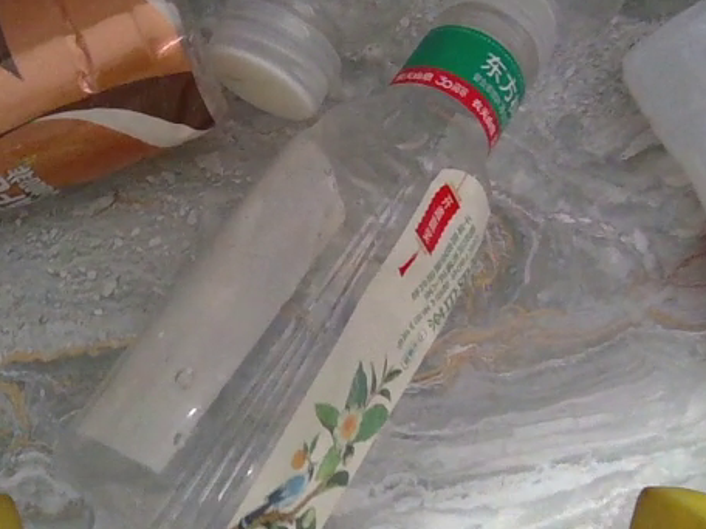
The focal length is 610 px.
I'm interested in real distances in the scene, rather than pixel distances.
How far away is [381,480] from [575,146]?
0.15 m

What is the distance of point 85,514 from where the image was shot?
197 mm

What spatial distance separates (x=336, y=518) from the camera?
0.21m

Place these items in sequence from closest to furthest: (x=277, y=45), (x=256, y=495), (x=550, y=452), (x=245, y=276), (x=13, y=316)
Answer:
(x=256, y=495) → (x=245, y=276) → (x=277, y=45) → (x=13, y=316) → (x=550, y=452)

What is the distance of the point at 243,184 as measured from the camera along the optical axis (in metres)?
0.22

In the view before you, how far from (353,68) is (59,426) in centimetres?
16.7

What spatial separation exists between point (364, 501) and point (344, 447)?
0.227ft

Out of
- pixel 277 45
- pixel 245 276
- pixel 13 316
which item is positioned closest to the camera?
pixel 245 276

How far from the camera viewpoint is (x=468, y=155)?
0.577 feet

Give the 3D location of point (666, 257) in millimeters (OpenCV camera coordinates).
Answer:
(122, -2, 244)

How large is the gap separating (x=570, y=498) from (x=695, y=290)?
0.10 metres

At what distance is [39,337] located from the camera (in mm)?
202

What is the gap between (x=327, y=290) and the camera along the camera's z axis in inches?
6.11

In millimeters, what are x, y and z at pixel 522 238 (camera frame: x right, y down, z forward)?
(64, -9, 235)

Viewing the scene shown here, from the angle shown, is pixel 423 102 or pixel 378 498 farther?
pixel 378 498

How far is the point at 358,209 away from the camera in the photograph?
0.16 metres

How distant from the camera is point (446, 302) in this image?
0.586ft

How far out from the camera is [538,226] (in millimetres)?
237

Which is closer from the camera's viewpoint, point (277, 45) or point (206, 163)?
point (277, 45)

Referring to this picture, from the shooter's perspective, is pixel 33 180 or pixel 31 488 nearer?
pixel 33 180

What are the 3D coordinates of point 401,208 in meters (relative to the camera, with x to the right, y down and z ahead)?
(0.012, -0.015, 0.161)

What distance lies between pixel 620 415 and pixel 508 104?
12.5cm

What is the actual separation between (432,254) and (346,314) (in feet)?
0.10
